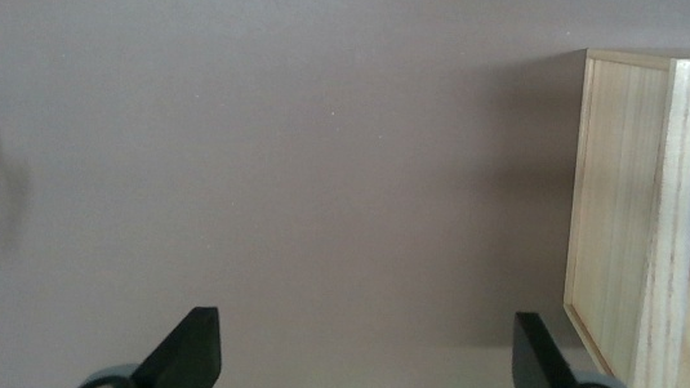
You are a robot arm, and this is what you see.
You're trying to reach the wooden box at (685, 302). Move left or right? Right
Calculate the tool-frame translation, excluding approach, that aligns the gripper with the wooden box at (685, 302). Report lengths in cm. Right by 27 cm, down by 10 cm
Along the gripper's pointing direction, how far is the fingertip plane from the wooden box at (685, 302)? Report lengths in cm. 27 cm
